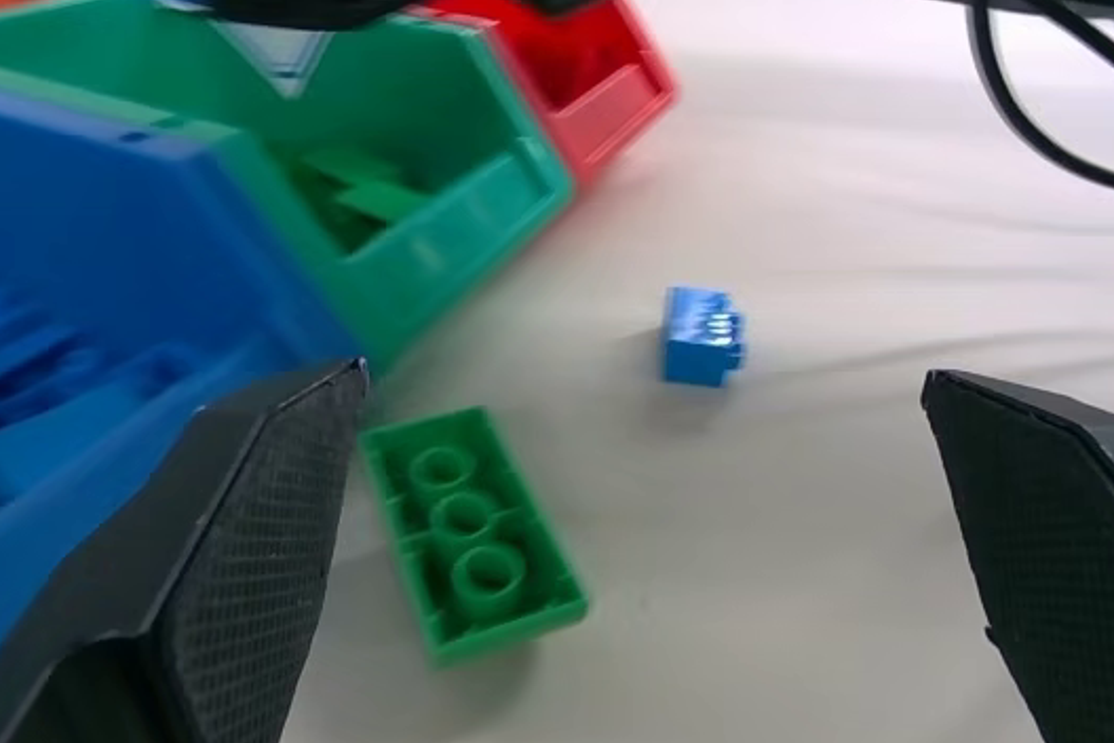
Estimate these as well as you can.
If the picture were mirrored horizontally, on which side of the small studded blue block near (703, 326) would the green block near (488, 575) show up, right or left?
right
Suppose the image is rotated so its left edge becomes the top edge. Would the green block near (488, 575) be above or below the small studded blue block near (703, 326)?
above
When a scanner sweeps this picture from top to bottom, does it reach the small studded blue block near (703, 326) earlier than the green block near (488, 575)?
yes
Reading the image line by line, starting at the top like a page of text, which of the green block near (488, 575) or the small studded blue block near (703, 326) comes earlier?
the small studded blue block
